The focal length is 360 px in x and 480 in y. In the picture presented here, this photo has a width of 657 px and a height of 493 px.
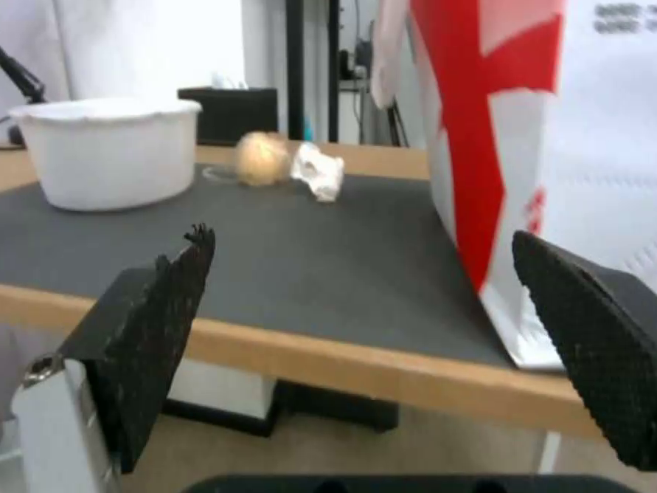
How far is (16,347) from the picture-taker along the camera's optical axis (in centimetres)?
121.8

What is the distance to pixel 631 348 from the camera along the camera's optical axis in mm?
73

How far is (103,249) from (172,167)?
13.7cm

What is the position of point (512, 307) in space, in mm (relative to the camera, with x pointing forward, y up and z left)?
(227, -29, -117)

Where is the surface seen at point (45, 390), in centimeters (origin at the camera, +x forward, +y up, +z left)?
(6.5, -1.9, 5.0)

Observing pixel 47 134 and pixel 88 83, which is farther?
pixel 88 83

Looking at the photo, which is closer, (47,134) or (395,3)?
(395,3)

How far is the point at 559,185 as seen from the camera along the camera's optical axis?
7.91 inches

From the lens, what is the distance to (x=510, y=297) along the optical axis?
0.744 feet

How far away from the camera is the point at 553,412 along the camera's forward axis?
218 mm

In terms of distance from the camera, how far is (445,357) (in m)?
0.24

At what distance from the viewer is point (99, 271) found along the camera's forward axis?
34.5 centimetres

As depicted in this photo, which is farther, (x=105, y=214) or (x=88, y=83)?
(x=88, y=83)

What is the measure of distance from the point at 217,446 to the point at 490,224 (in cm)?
116.9

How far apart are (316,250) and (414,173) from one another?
0.33 meters

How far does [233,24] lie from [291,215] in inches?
24.18

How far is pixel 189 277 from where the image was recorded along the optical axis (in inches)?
4.17

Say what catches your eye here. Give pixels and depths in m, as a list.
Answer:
- bowl (106, 152): 0.428 m
